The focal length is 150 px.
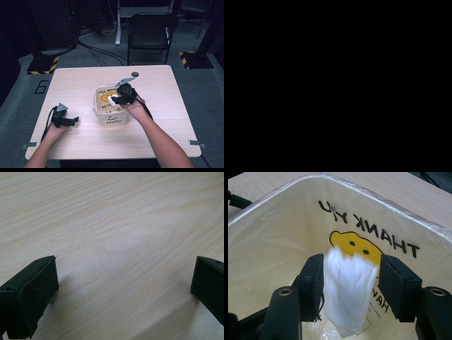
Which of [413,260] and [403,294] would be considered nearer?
[403,294]

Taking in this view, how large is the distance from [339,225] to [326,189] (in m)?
0.043

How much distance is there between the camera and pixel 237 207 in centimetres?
30.0

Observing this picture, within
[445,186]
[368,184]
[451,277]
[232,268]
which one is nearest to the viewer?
[451,277]

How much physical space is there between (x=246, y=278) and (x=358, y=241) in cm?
12.6

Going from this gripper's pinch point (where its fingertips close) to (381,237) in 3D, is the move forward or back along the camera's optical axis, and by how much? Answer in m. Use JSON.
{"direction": "forward", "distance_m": 0.039}

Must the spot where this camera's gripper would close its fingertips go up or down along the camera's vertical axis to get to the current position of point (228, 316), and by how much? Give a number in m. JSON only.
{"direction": "down", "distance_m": 0.016}

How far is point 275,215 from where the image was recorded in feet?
0.459

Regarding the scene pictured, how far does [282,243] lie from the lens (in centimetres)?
16.9

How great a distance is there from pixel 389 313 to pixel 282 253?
0.528 feet

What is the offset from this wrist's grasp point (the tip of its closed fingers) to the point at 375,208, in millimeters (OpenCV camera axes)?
(24, -48, 20)

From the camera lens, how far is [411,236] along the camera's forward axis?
127 millimetres

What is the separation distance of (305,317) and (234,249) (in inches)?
3.69

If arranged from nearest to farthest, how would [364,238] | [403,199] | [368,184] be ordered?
[364,238], [403,199], [368,184]

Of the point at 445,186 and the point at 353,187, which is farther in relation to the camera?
the point at 445,186

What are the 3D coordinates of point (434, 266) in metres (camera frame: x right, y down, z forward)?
(0.078, 0.008, 0.125)

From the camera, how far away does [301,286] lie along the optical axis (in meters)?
0.071

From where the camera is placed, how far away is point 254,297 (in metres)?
0.172

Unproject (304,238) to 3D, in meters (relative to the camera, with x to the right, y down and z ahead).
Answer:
(-0.047, -0.022, 0.197)

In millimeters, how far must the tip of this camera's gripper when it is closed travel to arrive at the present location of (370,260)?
85

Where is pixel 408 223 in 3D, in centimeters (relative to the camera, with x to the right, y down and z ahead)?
(5.4, -2.6, 12.1)

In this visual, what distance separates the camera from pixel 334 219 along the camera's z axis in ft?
0.575

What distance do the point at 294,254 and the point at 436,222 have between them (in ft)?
0.935

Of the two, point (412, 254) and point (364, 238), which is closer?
point (412, 254)

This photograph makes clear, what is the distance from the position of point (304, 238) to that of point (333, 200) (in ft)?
0.220

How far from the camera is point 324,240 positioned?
218mm

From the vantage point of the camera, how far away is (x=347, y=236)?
187mm
